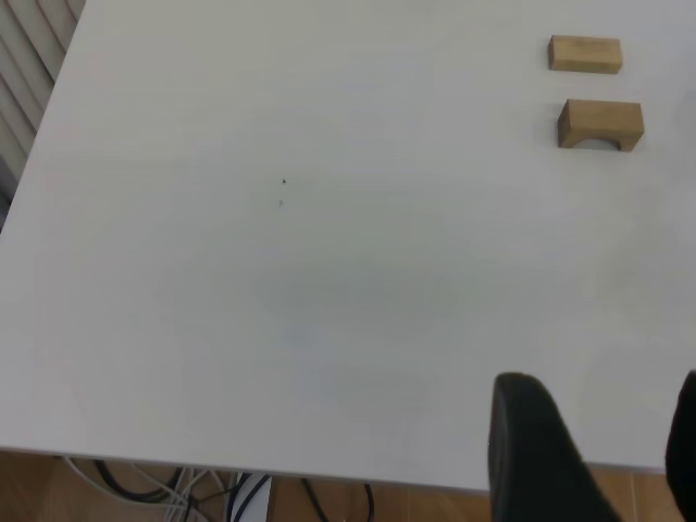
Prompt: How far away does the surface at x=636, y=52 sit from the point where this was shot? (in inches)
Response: 25.0 in

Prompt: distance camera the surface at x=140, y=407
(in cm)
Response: 48.1 cm

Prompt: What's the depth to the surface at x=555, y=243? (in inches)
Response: 21.3 in

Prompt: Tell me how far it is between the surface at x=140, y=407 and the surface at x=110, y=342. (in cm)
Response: 5.9 cm

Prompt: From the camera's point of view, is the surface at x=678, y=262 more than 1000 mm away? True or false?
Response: False

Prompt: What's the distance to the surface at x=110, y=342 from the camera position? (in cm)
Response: 50.4 cm

